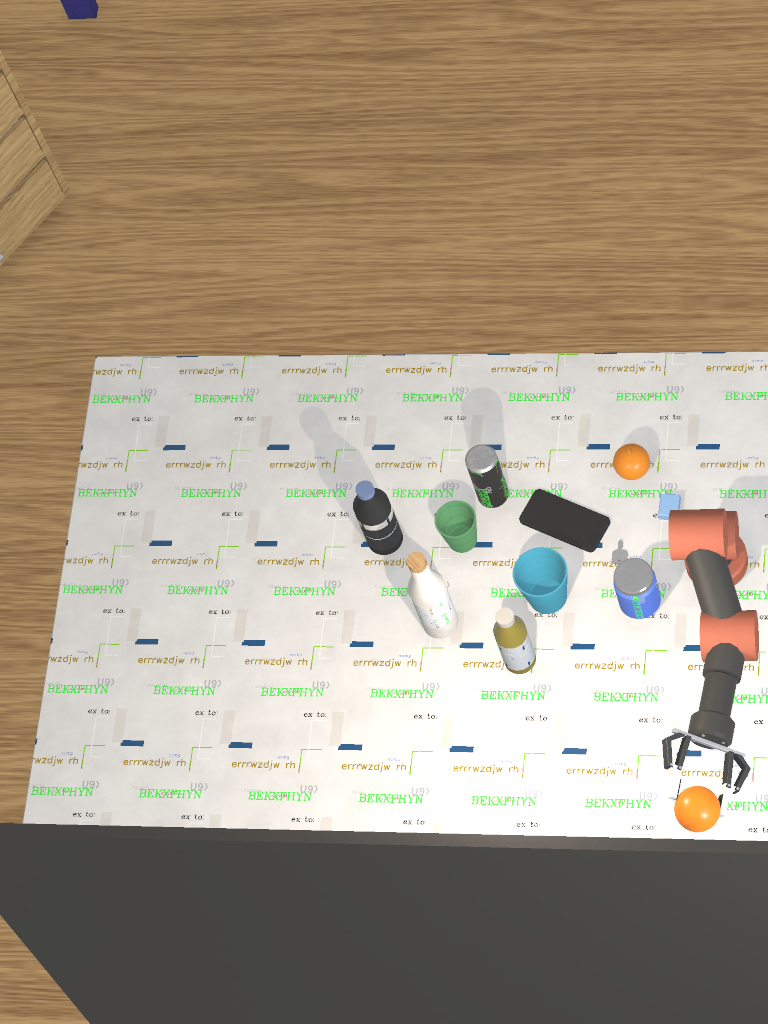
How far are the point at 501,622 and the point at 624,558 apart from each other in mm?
300

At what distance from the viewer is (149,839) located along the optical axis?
194.41 inches

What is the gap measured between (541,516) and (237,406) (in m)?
0.588

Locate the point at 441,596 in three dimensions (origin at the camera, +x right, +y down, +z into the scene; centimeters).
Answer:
(9.2, 13.6, 529.1)

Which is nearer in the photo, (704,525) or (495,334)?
(704,525)

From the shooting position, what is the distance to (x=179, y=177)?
6.762 m

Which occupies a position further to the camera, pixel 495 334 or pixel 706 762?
pixel 495 334

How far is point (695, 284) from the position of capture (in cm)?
641.7

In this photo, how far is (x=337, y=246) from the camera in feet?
21.694

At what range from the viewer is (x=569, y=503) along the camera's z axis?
5463mm

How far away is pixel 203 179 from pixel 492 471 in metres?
1.588

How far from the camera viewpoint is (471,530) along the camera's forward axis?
5401 millimetres

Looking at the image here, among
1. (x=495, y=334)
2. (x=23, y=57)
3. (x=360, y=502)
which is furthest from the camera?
(x=23, y=57)

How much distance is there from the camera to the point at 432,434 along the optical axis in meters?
5.582

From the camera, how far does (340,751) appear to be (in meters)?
5.344

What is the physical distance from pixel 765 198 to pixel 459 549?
1.378 meters

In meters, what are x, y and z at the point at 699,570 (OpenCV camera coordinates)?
(0.483, 0.090, 5.052)
